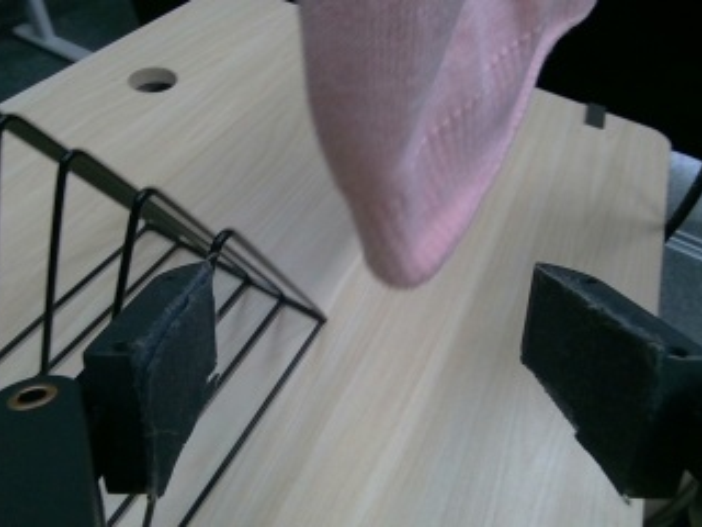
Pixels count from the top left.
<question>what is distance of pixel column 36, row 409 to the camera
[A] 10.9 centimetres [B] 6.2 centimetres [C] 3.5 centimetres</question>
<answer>[B] 6.2 centimetres</answer>
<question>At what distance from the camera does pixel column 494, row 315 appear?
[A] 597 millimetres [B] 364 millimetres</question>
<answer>[B] 364 millimetres</answer>
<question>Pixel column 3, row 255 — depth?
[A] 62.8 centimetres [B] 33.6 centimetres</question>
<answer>[B] 33.6 centimetres</answer>
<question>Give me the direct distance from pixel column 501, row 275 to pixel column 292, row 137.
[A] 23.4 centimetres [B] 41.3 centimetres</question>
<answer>[A] 23.4 centimetres</answer>
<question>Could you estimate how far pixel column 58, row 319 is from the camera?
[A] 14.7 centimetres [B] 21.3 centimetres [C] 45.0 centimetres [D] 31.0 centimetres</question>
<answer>[D] 31.0 centimetres</answer>
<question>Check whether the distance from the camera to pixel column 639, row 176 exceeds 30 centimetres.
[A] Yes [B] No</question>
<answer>[A] Yes</answer>
